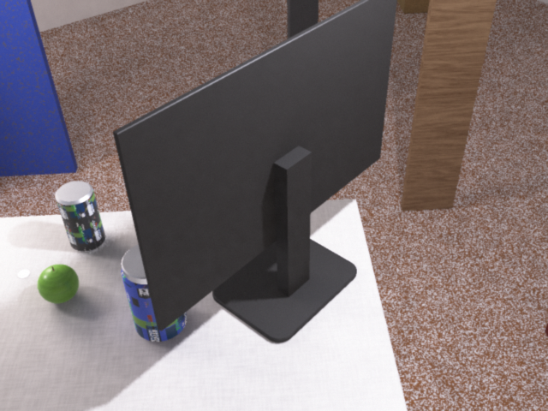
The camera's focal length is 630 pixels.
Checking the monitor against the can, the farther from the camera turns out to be the can.
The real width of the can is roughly 6.2 cm.
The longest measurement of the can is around 13.1 cm.
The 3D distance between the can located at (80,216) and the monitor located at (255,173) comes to 39.8 cm.
